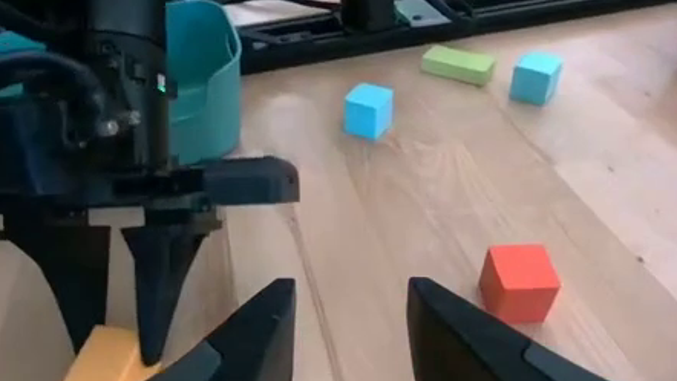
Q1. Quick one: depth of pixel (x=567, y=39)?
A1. 0.517 m

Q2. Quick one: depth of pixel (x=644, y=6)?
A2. 0.563 m

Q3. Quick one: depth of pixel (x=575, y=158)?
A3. 0.375 m

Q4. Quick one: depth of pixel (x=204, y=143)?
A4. 0.363 m

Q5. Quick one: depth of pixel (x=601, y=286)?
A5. 0.289 m

